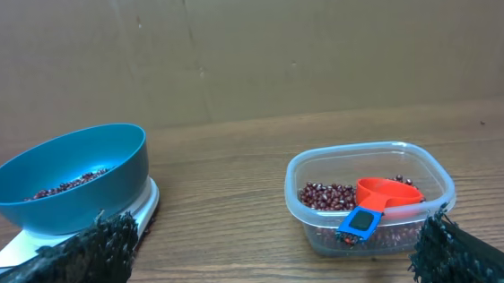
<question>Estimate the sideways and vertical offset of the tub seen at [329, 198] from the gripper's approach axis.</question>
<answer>right: 56mm / down: 148mm</answer>
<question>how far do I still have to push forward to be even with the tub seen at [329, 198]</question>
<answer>200mm</answer>
